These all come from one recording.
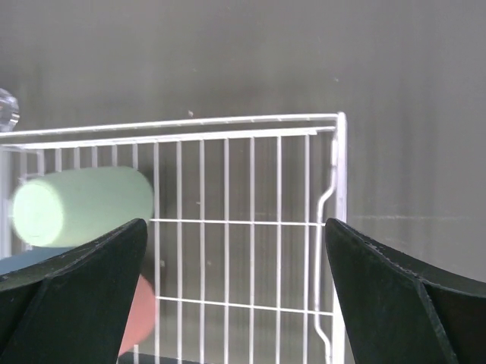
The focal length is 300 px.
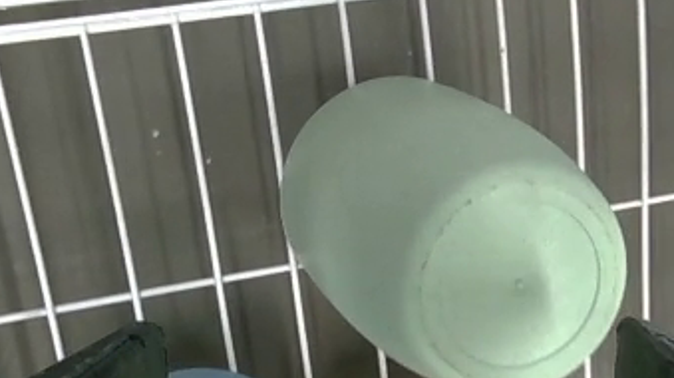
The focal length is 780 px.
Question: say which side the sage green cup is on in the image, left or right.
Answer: Right.

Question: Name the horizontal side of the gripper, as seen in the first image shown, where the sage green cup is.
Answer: Left.

